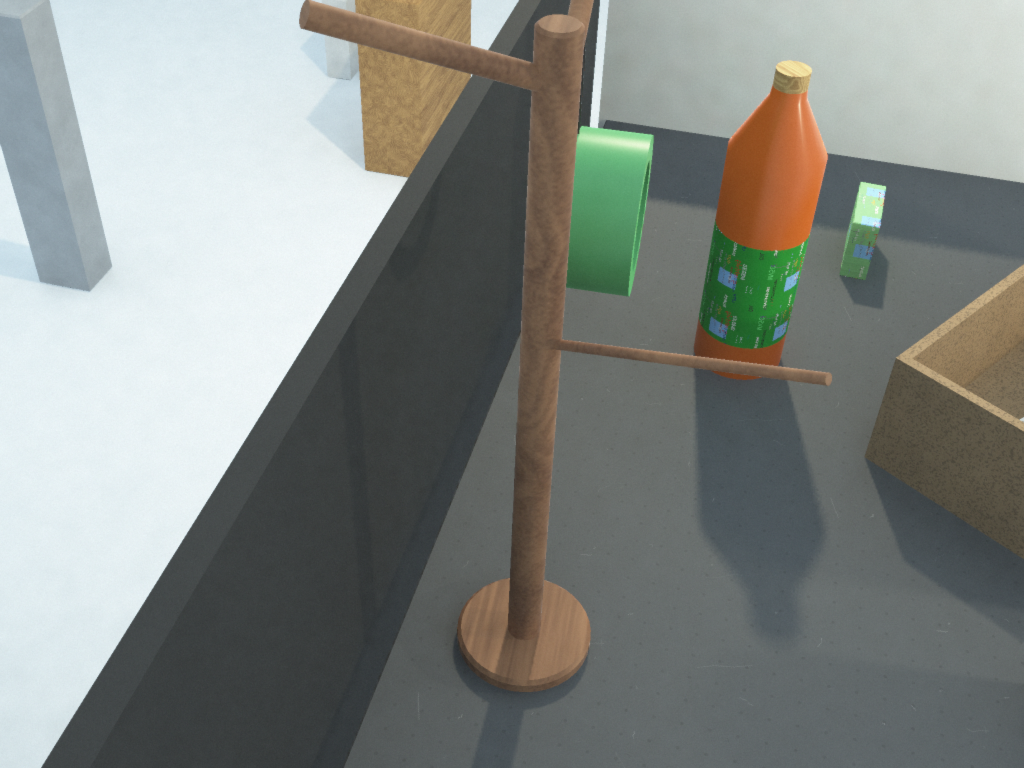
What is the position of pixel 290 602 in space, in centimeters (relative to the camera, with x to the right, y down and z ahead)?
(-13.7, 13.5, 73.1)

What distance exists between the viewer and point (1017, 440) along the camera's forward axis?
957mm

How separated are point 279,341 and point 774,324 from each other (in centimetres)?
168.5

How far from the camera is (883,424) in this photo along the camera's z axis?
1058 mm

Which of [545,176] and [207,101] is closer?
[545,176]

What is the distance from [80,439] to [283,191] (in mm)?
983

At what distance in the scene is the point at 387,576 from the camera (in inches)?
37.79

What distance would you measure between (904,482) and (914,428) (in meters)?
0.062

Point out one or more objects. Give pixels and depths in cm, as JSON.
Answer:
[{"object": "bottle", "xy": [762, 226], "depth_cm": 105.3}]

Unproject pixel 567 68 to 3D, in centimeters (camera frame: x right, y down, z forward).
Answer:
(2.8, -16.0, 59.7)

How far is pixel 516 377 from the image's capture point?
3.816 ft

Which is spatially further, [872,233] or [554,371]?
[872,233]

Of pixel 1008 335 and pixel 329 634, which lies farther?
pixel 1008 335

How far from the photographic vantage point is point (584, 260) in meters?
0.773

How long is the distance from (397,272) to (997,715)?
0.556 meters

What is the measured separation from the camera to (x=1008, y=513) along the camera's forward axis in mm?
996

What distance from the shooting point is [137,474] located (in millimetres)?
2309

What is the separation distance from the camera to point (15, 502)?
7.363 feet
